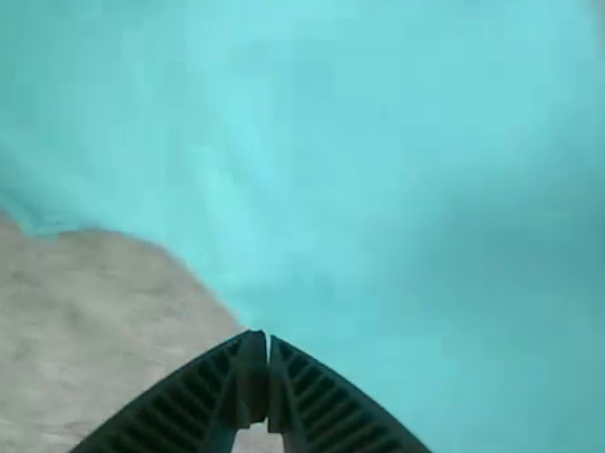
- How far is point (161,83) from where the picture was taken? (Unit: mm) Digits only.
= 185
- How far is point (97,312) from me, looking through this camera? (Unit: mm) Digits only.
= 210
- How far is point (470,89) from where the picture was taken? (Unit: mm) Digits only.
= 186
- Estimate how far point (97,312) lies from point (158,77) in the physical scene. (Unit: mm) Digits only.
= 85
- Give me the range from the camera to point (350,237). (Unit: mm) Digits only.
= 201
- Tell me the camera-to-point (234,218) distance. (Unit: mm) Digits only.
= 199
